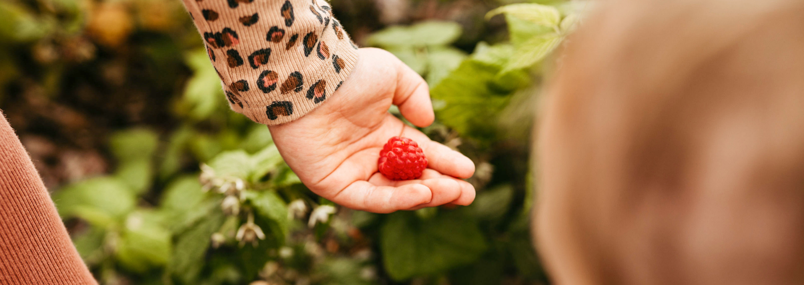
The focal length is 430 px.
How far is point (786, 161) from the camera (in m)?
0.083
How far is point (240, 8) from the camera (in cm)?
15.8
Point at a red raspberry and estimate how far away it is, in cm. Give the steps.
Pixel: (401, 159)
Edges: (380, 156), (426, 163)
Span in pixels = sqrt((426 - 380)**2 + (163 - 156)**2) = 47 px
Physical span ~ 2.0 cm
Distance = focal length * physical span / span in pixels = 430 * 2.0 / 47 = 18.3 cm
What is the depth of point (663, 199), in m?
0.095
